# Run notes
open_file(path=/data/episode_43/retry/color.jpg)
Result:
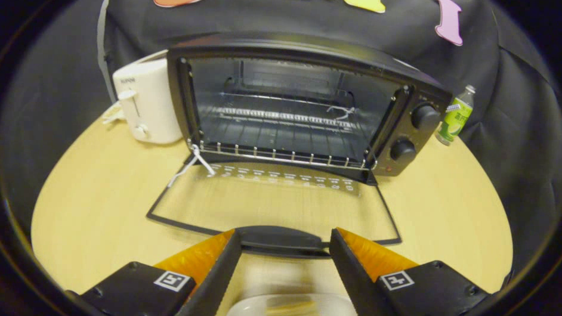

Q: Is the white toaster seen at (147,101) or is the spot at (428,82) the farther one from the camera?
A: The white toaster seen at (147,101)
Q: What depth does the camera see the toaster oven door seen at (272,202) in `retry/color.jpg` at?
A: 24.2cm
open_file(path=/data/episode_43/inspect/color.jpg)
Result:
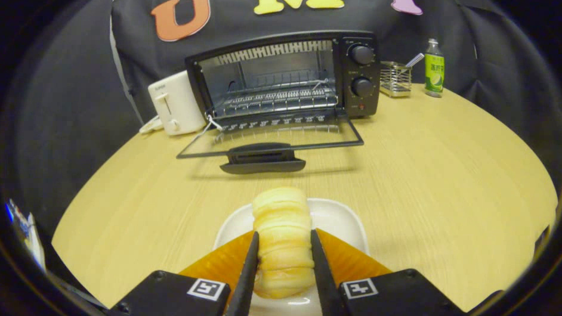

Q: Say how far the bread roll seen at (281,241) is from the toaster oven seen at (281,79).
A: 48.2cm
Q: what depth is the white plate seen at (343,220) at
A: 16.7cm
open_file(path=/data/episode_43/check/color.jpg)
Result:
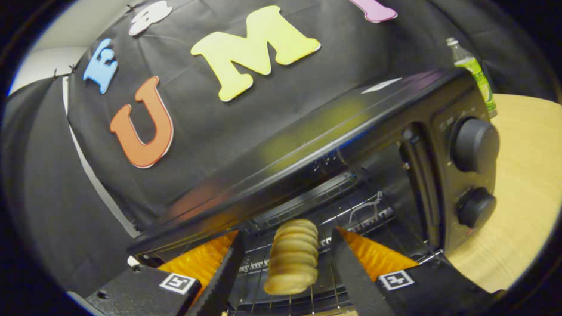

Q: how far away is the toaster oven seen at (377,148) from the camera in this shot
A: 7.0cm
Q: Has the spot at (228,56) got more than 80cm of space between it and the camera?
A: No
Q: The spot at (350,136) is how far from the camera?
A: 7.1cm
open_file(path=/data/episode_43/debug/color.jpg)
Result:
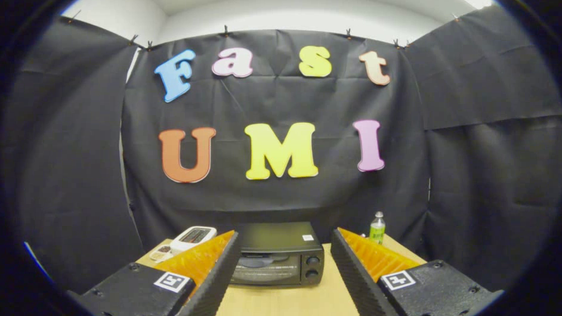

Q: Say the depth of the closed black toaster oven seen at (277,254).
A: 45.1cm
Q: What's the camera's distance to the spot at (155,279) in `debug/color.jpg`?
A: 5.7cm
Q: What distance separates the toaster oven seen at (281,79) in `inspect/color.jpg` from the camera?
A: 49.2cm
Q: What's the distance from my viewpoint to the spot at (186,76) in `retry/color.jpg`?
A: 17.2cm
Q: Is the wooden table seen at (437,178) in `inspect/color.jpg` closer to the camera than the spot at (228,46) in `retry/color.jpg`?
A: No
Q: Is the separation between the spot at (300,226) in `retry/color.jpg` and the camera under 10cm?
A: No
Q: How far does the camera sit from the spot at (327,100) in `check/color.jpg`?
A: 47.3cm
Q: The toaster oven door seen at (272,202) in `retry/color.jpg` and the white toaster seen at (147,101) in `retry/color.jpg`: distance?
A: 24.3cm
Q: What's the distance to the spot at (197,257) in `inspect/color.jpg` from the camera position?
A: 15.2cm
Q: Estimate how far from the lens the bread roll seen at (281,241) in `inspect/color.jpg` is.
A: 12.2cm
